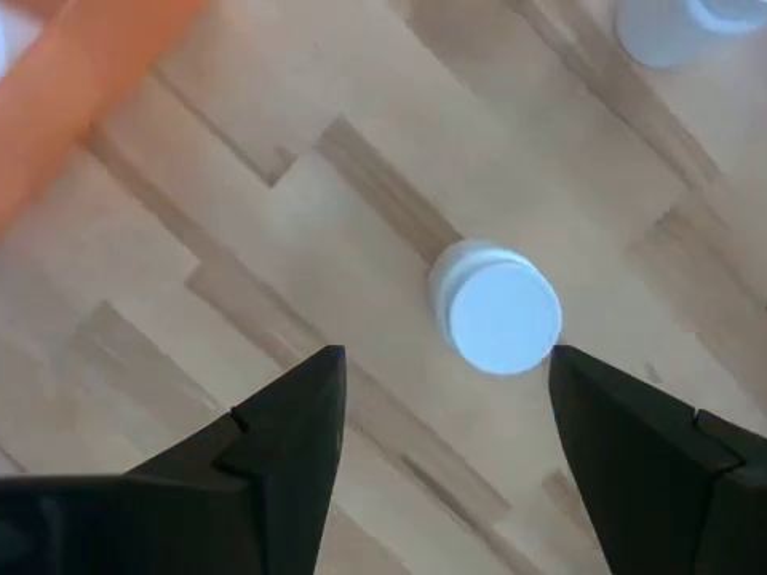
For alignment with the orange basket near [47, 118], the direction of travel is left.
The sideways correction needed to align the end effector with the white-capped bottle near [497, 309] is 1.6 centimetres to the right.
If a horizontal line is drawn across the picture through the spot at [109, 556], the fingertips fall above it.
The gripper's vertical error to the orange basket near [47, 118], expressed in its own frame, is 4.8 centimetres up.
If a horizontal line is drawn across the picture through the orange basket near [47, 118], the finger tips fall below it.
